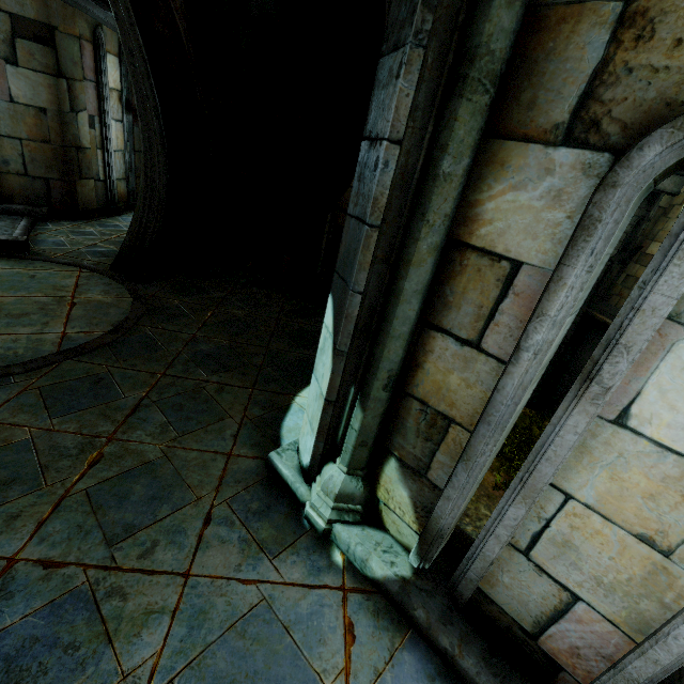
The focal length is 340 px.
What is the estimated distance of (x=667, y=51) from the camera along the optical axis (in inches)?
42.6

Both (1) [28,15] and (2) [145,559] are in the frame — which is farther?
(1) [28,15]

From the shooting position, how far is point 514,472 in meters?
11.1

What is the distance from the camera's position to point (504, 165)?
1.45 m

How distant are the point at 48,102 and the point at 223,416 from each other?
7591 mm

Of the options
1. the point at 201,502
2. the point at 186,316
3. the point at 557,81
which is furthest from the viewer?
the point at 186,316

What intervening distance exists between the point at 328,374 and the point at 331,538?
1.17 metres

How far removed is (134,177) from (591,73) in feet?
35.9

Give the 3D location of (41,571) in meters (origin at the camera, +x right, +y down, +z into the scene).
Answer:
(-1.65, 1.26, 1.88)

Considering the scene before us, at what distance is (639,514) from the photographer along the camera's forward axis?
1.38m

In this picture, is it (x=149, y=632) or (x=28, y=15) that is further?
(x=28, y=15)

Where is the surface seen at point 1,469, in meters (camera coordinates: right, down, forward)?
(-2.31, 0.87, 2.32)

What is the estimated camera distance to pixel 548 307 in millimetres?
1403

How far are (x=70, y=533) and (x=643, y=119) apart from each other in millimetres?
3401

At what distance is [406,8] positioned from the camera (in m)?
1.45

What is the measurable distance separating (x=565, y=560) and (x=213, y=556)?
6.40 feet

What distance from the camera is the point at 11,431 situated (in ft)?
8.53

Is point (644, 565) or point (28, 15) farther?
point (28, 15)

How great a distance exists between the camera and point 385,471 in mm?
2275

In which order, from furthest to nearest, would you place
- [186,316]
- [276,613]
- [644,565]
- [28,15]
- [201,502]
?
[28,15] > [186,316] > [201,502] > [276,613] > [644,565]

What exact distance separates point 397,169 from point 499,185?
462mm

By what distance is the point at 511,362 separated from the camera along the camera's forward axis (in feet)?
5.08

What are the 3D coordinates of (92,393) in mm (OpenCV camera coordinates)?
(-2275, 472, 3117)
